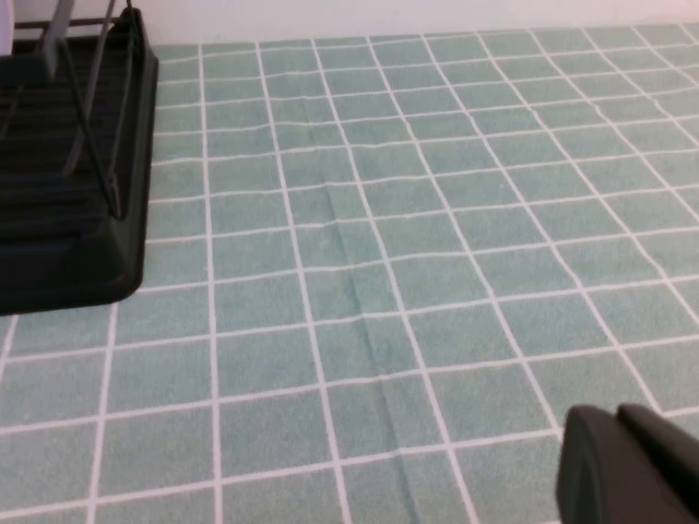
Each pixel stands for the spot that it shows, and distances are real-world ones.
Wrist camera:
How far does the spot at (536, 392) sit from the spot at (296, 198)? 16.5 centimetres
Which is closer to the camera if you compare the spot at (442, 228) and the spot at (650, 131)? the spot at (442, 228)
Check whether the spot at (475, 389) lies at a greater depth than the spot at (296, 198). nope
quick q: the spot at (155, 200) under 70 centimetres from the cam? yep
I'd like the distance from the camera to the spot at (116, 245). 29.1 centimetres
